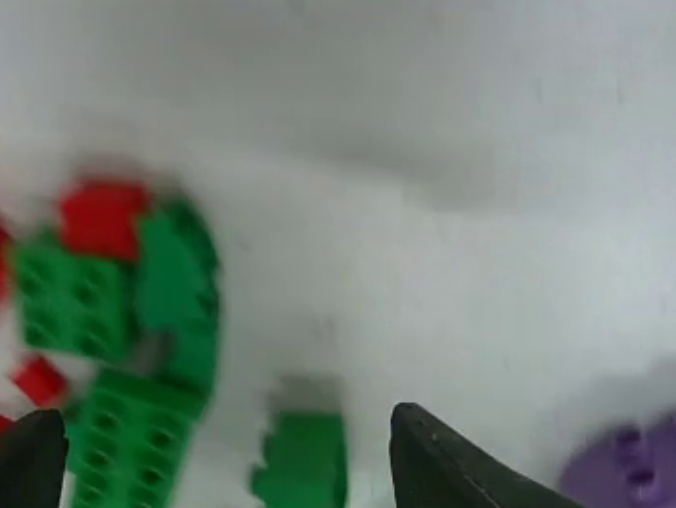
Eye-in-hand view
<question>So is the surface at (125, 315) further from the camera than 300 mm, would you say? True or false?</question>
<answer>false</answer>
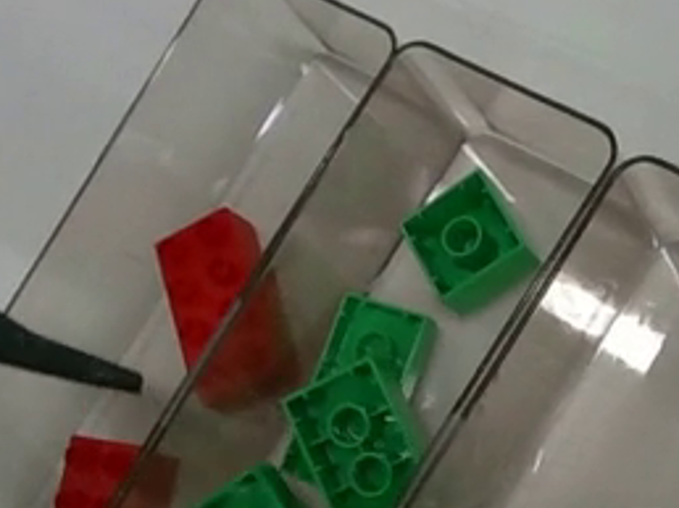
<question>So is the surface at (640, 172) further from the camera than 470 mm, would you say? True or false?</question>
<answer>false</answer>
